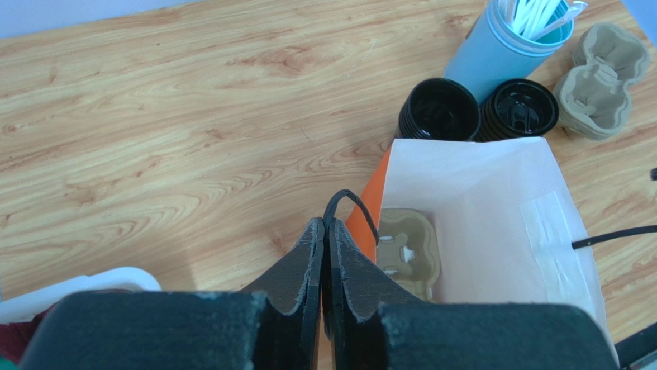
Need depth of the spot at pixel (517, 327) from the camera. 3.2 cm
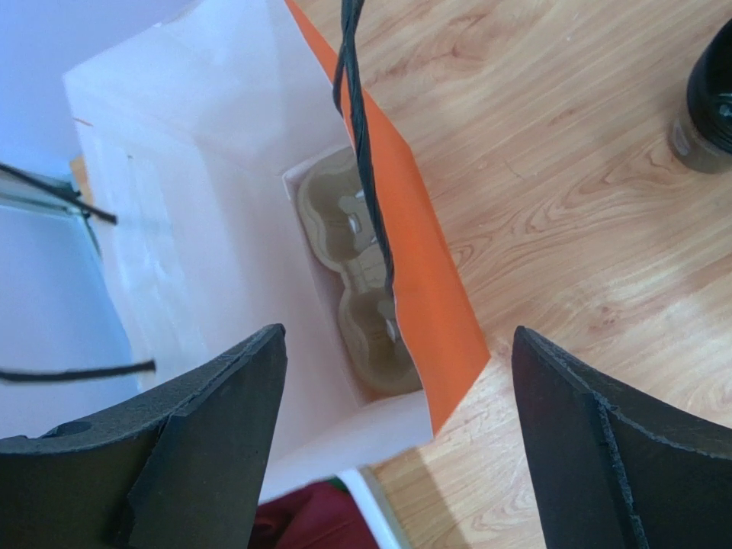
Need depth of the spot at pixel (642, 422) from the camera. 7.5 cm
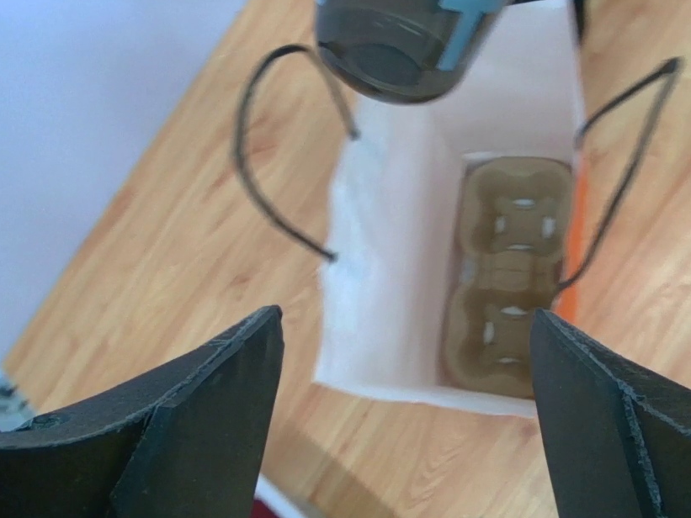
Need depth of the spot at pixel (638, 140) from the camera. 48.8 cm
